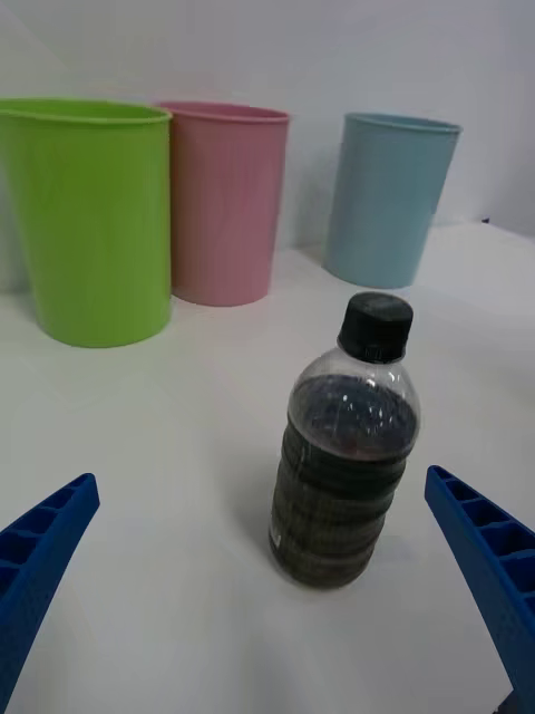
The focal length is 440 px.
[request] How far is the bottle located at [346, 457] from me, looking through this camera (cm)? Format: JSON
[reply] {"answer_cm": 21}
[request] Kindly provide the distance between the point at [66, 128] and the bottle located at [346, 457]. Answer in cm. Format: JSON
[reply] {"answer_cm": 34}
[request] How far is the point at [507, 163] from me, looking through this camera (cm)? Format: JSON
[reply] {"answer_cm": 97}
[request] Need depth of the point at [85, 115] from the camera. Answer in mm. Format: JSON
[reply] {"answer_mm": 477}
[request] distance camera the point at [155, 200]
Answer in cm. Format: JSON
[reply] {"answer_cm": 43}
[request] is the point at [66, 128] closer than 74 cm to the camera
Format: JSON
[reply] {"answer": true}
